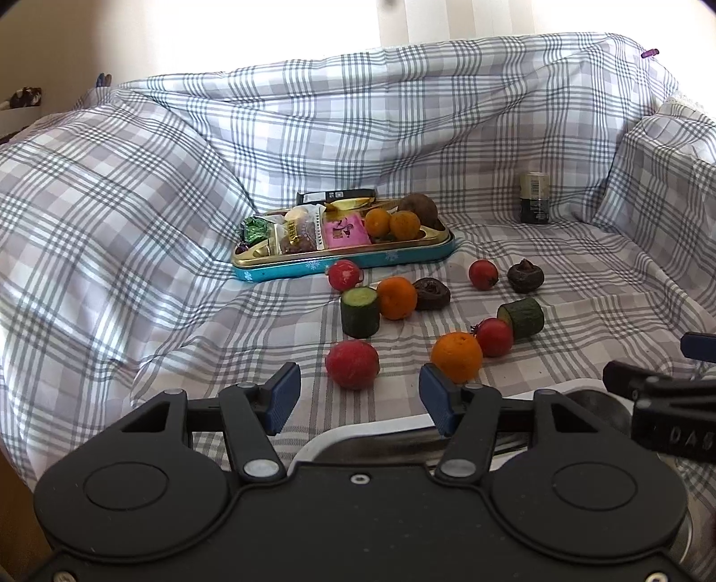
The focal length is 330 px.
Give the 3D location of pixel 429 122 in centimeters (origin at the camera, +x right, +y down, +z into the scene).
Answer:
(11.6, -29.0, 51.0)

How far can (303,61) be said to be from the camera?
0.460 meters

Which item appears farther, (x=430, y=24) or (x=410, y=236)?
(x=430, y=24)

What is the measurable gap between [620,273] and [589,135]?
27.3 cm

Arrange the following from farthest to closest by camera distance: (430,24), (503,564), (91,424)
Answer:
(430,24)
(91,424)
(503,564)

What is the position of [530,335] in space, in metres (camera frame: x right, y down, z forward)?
(0.153, 0.038, 0.275)

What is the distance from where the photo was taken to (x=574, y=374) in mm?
233

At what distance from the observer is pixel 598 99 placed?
1.349 ft

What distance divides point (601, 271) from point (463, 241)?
204mm

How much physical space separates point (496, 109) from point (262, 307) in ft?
1.553

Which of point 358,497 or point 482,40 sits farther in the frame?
point 482,40

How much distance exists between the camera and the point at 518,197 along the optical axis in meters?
0.551

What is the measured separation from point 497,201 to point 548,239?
0.147m

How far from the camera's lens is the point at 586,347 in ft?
0.845

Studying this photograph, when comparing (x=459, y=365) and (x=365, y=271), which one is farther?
(x=365, y=271)

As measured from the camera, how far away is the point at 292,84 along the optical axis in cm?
46.9

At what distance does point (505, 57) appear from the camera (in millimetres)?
441

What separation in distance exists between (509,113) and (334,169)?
0.323 metres

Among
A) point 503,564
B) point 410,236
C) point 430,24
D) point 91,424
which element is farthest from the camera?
point 430,24

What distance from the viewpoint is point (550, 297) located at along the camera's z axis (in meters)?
0.332

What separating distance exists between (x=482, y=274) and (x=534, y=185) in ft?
0.907

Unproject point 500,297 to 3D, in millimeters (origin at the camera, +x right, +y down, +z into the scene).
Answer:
(151, 5, 342)

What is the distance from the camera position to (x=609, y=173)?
1.520 ft
